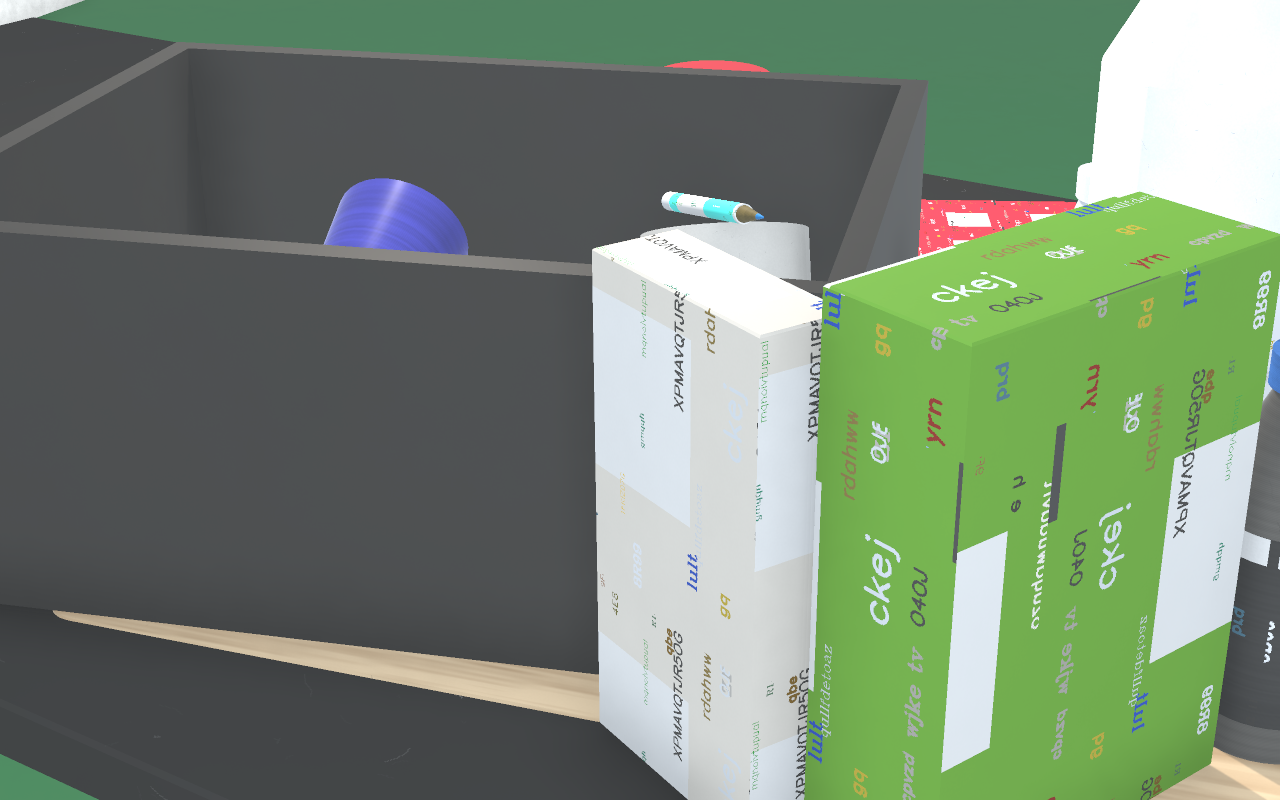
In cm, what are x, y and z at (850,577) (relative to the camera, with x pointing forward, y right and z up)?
(60.4, 6.7, -5.6)

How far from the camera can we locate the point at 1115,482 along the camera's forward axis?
1.972 ft

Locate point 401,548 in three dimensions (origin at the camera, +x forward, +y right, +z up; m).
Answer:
(0.756, -0.095, -0.059)

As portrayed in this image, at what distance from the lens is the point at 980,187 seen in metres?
1.333

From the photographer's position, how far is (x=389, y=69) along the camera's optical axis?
98.4cm

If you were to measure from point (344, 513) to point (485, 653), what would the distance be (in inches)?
3.17

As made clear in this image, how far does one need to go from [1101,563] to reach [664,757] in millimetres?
178

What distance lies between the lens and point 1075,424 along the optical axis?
57.7 centimetres

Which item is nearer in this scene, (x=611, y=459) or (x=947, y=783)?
(x=947, y=783)

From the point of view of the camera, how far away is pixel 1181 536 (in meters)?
0.636

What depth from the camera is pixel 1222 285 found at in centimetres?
60.2

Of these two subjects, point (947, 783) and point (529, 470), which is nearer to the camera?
point (947, 783)

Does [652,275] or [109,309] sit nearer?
[652,275]

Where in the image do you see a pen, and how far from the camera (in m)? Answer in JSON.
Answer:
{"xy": [710, 208], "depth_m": 0.892}

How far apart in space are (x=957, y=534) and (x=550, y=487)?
213mm

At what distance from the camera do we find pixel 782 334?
1.903ft

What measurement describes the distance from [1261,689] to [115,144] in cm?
59.0

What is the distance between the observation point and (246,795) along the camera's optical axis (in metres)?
0.690
